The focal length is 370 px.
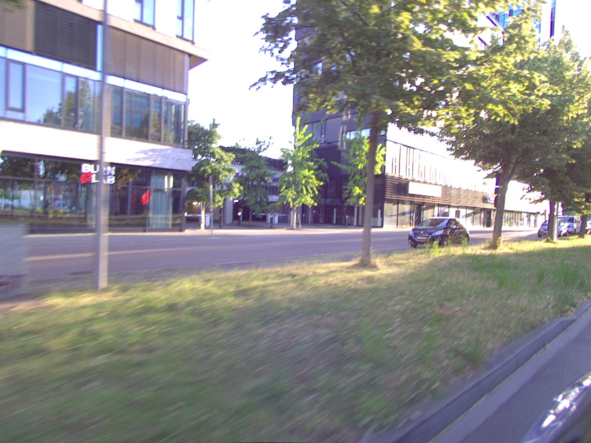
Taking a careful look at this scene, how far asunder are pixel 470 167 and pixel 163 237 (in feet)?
143

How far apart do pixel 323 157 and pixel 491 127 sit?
22.3 m

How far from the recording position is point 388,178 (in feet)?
113

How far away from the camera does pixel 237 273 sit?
761 cm

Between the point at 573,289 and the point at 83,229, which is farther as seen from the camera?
the point at 83,229

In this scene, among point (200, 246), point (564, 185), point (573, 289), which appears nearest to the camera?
point (573, 289)

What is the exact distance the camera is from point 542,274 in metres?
8.33

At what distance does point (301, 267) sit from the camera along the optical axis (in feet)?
28.5

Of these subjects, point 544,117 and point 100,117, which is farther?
point 544,117

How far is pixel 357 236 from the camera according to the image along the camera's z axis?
73.2 feet

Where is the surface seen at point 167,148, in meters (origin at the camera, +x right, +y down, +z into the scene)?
(-6.85, -3.76, 19.19)

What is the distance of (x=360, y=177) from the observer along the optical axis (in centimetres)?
3275

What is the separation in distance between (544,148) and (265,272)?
16.9 metres

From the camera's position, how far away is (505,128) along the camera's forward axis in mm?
15453

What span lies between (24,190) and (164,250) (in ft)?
25.6

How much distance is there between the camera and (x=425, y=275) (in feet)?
27.4

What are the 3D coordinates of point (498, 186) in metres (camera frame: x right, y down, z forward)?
(9.11, -1.52, 17.22)

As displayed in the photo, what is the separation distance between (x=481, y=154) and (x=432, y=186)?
78.3 feet

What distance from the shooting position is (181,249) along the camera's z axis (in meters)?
13.0

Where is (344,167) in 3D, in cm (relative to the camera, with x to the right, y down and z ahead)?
(430, -461, 3292)

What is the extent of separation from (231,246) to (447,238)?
9.92 metres

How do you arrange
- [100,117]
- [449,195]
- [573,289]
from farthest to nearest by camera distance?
[449,195] > [573,289] > [100,117]
